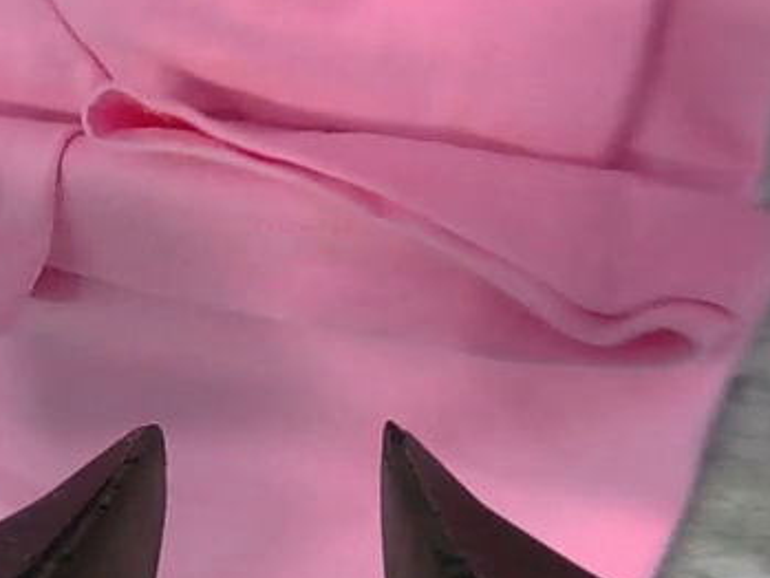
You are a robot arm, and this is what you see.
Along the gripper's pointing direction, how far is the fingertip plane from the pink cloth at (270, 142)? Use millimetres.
56
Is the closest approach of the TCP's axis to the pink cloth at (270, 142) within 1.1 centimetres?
No.
